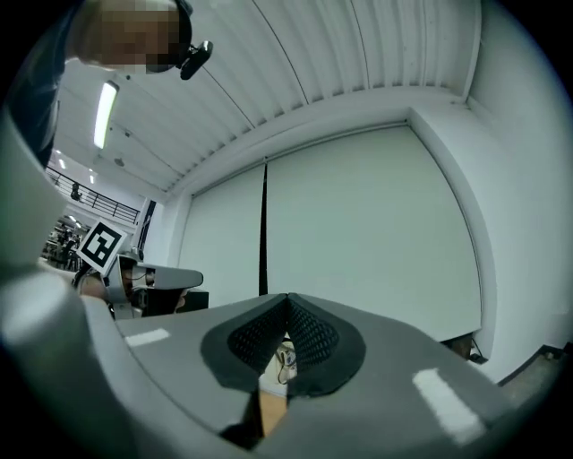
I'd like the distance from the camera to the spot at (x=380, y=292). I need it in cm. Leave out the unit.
73.3
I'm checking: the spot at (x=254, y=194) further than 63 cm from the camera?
Yes.
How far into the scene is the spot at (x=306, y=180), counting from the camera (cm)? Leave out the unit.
126.6
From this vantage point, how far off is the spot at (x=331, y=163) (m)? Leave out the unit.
1.196
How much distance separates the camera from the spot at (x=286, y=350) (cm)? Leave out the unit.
76.9
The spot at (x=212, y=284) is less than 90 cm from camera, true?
No.
